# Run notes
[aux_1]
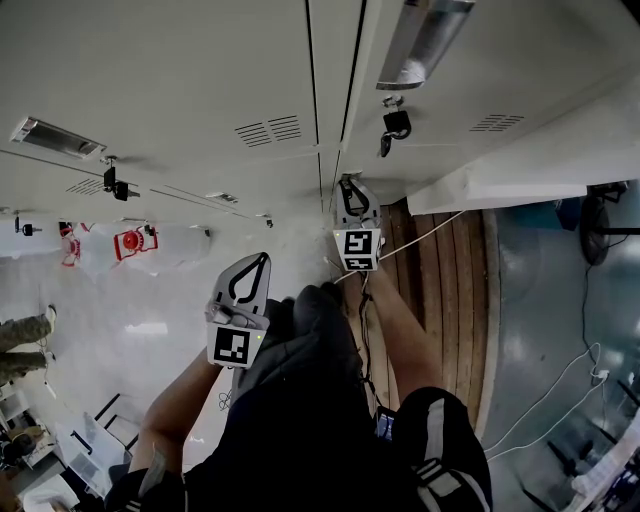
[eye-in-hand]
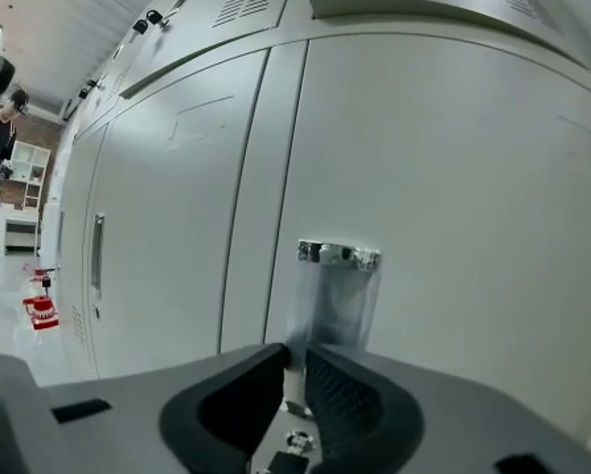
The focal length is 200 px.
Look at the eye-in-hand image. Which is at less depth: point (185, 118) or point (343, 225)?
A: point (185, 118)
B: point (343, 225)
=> B: point (343, 225)
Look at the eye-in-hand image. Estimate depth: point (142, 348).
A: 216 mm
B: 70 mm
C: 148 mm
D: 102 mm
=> C: 148 mm
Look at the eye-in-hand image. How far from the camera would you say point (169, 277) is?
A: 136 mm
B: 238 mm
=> A: 136 mm
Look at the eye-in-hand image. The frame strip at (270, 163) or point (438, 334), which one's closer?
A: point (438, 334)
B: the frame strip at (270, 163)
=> A: point (438, 334)
